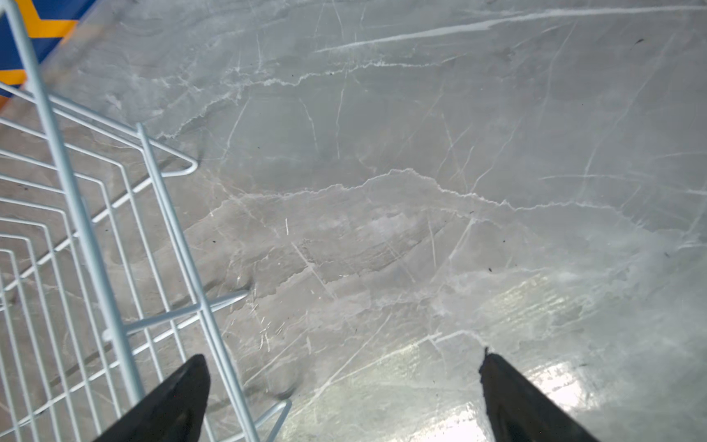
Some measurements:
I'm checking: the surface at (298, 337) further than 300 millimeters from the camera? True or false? false
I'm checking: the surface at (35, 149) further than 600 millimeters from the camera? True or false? false
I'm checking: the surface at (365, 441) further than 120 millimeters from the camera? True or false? true
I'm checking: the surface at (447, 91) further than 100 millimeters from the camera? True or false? true
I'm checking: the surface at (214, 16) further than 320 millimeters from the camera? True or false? false
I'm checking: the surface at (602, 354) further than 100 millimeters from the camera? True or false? true
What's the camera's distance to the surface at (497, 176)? The camera is separated from the surface at (497, 176) by 178 millimeters.
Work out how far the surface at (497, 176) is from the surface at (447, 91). From the surface at (497, 176) to the surface at (447, 91) it is 63 millimeters.
